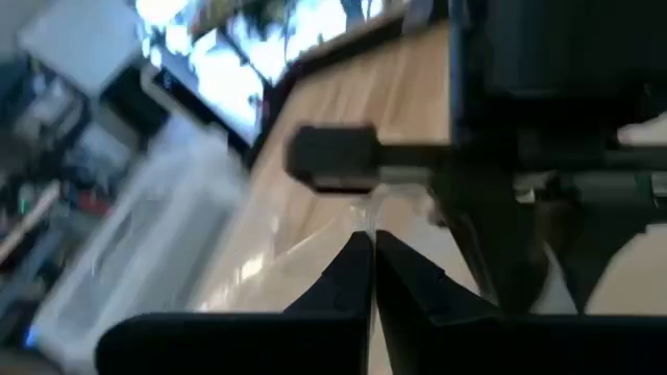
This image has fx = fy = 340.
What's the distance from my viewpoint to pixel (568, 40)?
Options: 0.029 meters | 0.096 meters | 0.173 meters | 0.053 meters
0.096 meters
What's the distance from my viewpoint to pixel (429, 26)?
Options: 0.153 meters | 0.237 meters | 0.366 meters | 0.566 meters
0.566 meters
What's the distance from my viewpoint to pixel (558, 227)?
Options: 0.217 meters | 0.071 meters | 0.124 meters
0.124 meters
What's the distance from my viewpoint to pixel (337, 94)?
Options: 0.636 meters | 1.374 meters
0.636 meters
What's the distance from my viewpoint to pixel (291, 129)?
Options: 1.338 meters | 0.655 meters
0.655 meters
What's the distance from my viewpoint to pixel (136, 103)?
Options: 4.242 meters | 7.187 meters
4.242 meters
